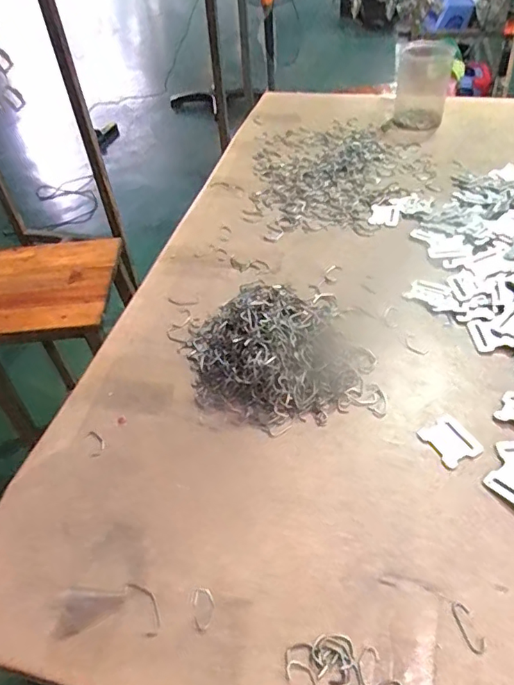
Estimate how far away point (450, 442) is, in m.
0.51
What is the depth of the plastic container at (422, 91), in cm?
101.0
